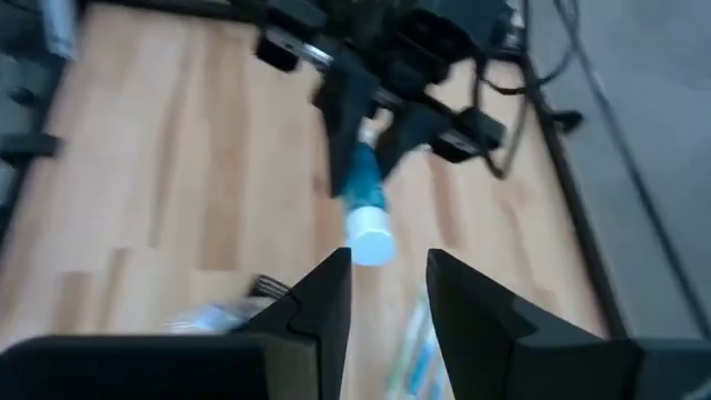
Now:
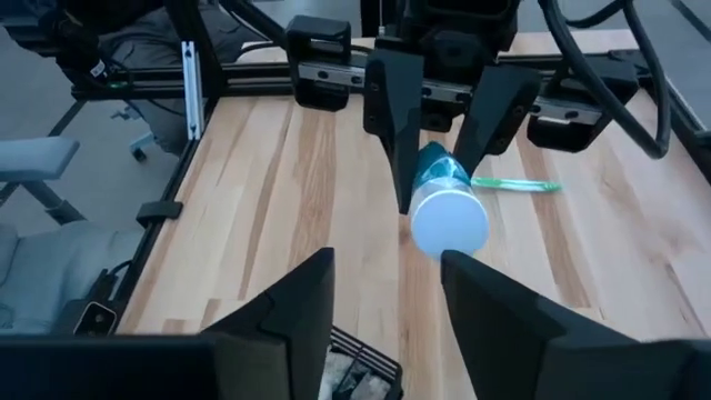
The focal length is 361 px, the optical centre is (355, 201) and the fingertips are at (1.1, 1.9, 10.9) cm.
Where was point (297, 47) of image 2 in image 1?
[272, 16]
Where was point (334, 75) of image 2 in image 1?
[300, 51]
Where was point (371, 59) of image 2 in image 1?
[338, 65]
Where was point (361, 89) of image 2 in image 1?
[318, 69]
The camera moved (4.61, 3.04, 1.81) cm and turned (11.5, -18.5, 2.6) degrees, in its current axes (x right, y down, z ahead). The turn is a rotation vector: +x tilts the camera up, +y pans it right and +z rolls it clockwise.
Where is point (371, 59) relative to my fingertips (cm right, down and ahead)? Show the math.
In image 1: (338, 65)
Lens distortion: small
Corrected for the turn = (338, 65) rotated by (-11.5, 18.5, -2.6) degrees = (451, 138)
Shift in x = 451 - 371 = 80 px
Pixels from centre = 451 - 355 = 96 px
Depth = (focal length * move right - pixels from centre * move ahead) / shift = (361 * 4.61 - 96 * 1.81) / 80 = (1664.21 - 173.76) / 80 = 1490.45 / 80 = 18.6 cm
Right of the camera = (x - centre x) * depth / focal length = (371 - 355) * 18.6 / 361 = 0.8 cm
Down from the camera = (y - centre y) * depth / focal length = (59 - 201) * 18.6 / 361 = -7.3 cm
From the fingertips = (right, down, depth) - fingertips = (0.8, -7.3, 18.6) - (1.1, 1.9, 10.9) = (-0.3, -9.2, 7.7) cm
Between the fingers? no
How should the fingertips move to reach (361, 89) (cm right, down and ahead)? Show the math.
In image 1: (318, 69)
Lens distortion: small
Corrected for the turn = (318, 69) rotated by (-11.5, 18.5, -2.6) degrees = (431, 145)
Shift in x = 431 - 361 = 70 px
Pixels from centre = 431 - 355 = 76 px
Depth = (focal length * move right - pixels from centre * move ahead) / shift = (361 * 4.61 - 76 * 1.81) / 70 = (1664.21 - 137.56) / 70 = 1526.65 / 70 = 21.8 cm
Right of the camera = (x - centre x) * depth / focal length = (361 - 355) * 21.8 / 361 = 0.4 cm
Down from the camera = (y - centre y) * depth / focal length = (89 - 201) * 21.8 / 361 = -6.8 cm
From the fingertips = (right, down, depth) - fingertips = (0.4, -6.8, 21.8) - (1.1, 1.9, 10.9) = (-0.7, -8.7, 10.9) cm
Between the fingers? no
